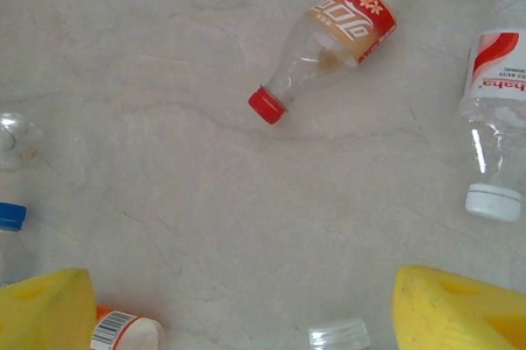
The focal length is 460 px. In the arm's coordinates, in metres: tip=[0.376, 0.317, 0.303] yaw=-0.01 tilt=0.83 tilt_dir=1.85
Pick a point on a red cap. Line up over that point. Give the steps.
Red cap: at (264, 102)
Going straight down, the gripper lands at: (355, 278)
Offset right in the image ≈ -0.055 m
Offset up in the image ≈ 0.135 m
Image right, in the arm's axes = (cos(yaw), sin(yaw)) = (cos(-0.01), sin(-0.01)) = (1.000, -0.010)
Image up, in the arm's axes = (-sin(yaw), cos(yaw)) = (0.010, 1.000)
Move = offset right × image right + offset up × image up = -0.055 × (1.000, -0.010) + 0.135 × (0.010, 1.000) = (-0.054, 0.136) m
Goal = tip + move = (0.376, 0.317) + (-0.054, 0.136) = (0.322, 0.453) m
Distance to move = √((-0.054)² + 0.136²) = 0.146 m
Lined up before moving (within 0.02 m)? 0.146 ≥ 0.02, so no
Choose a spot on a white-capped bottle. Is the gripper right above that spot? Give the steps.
White-capped bottle: at (514, 100)
Going straight down, the gripper lands at: (355, 278)
Offset right in the image ≈ 0.115 m
Offset up in the image ≈ 0.107 m
Image right, in the arm's axes = (cos(yaw), sin(yaw)) = (cos(-0.01), sin(-0.01)) = (1.000, -0.010)
Image up, in the arm's axes = (-sin(yaw), cos(yaw)) = (0.010, 1.000)
Move = offset right × image right + offset up × image up = 0.115 × (1.000, -0.010) + 0.107 × (0.010, 1.000) = (0.116, 0.106) m
Goal = tip + move = (0.376, 0.317) + (0.116, 0.106) = (0.492, 0.423) m
Distance to move = √(0.116² + 0.106²) = 0.157 m
Lined up (within 0.02 m)? 0.157 ≥ 0.02, so no
